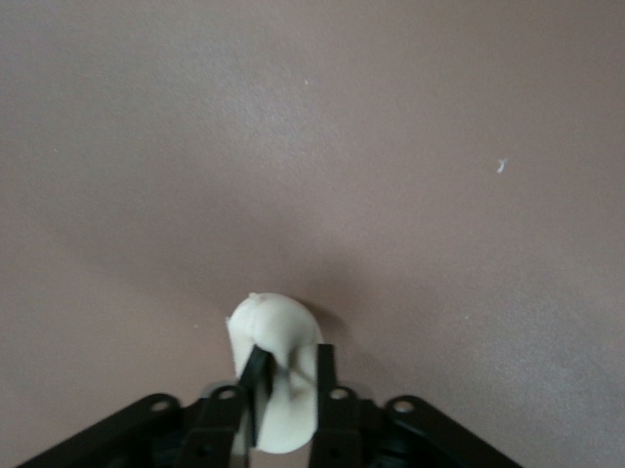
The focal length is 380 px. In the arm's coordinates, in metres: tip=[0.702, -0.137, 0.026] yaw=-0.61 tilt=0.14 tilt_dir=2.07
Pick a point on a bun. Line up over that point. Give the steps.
Bun: pixel (275, 336)
Going straight down, the gripper lands at: (291, 381)
Gap right in the picture ≈ -0.003 m
Gap up in the picture ≈ 0.024 m
Picture right, in the arm's axes = (cos(yaw), sin(yaw)) = (cos(-0.61), sin(-0.61)) = (0.820, -0.573)
Picture up, in the arm's axes = (-sin(yaw), cos(yaw)) = (0.573, 0.820)
Move = gap right · picture right + gap up · picture up = -0.003 · (0.820, -0.573) + 0.024 · (0.573, 0.820) = (0.011, 0.021) m
Target = tip + move = (0.702, -0.137) + (0.011, 0.021) = (0.713, -0.116) m
Distance to move = √(0.011² + 0.021²) = 0.024 m
Lined up already (within 0.02 m)? 0.024 ≥ 0.02, so no
